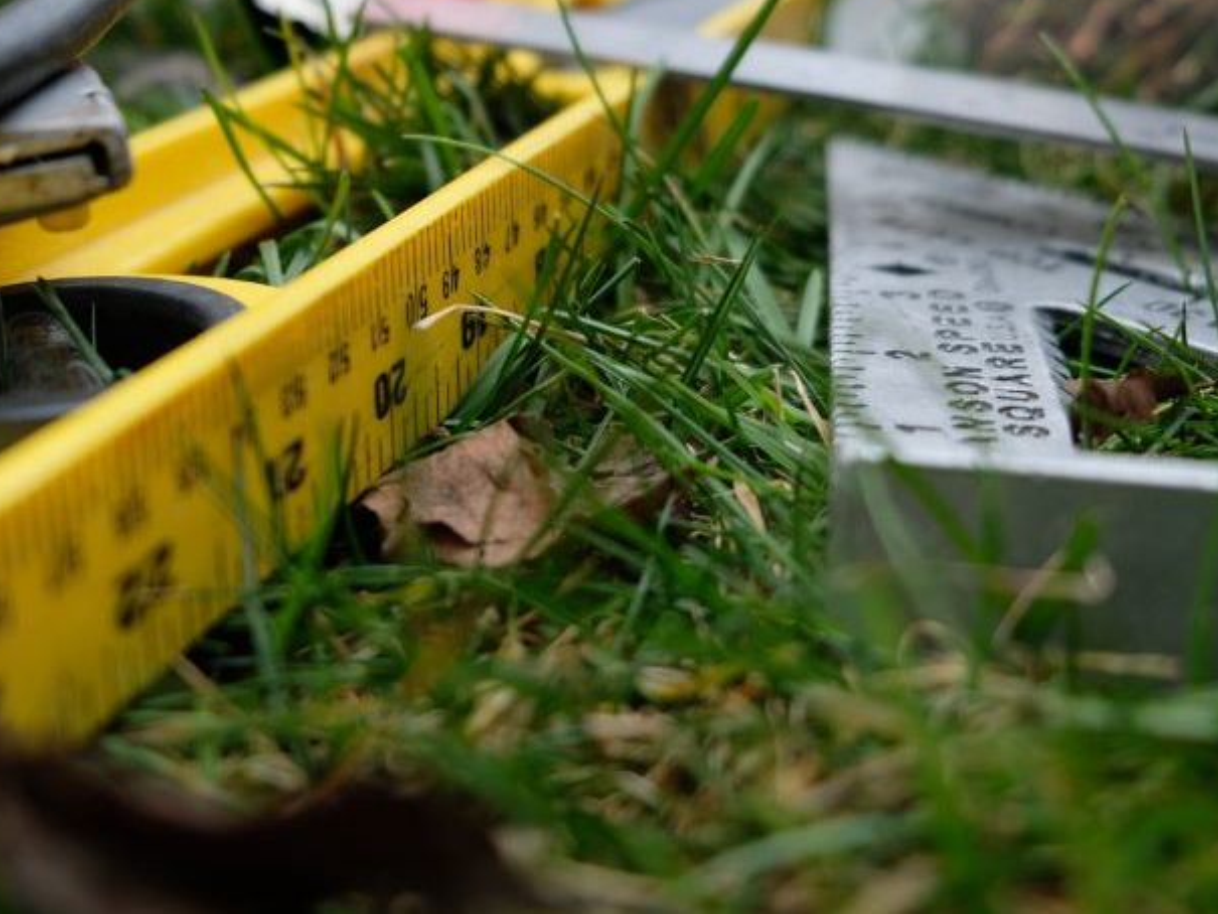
the fallen leaf on grass at (502, 498) z-depth (cm): 29
